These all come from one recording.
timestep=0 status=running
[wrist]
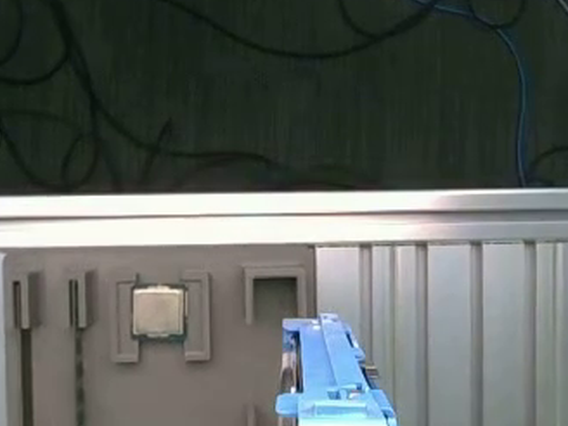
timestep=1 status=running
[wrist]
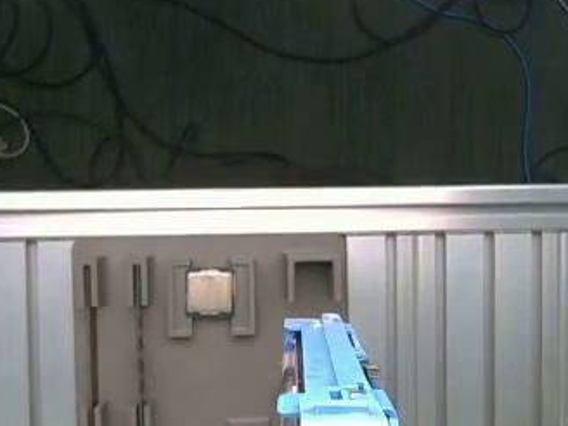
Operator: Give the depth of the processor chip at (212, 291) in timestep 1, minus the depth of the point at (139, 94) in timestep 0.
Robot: -2.6 ft
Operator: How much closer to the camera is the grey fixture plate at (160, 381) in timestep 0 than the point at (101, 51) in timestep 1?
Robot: 3.0 ft
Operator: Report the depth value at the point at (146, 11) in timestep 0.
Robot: 4.3 ft
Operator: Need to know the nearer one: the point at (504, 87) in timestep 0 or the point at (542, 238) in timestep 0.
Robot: the point at (542, 238) in timestep 0
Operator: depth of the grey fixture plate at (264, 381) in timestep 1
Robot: 1.7 ft
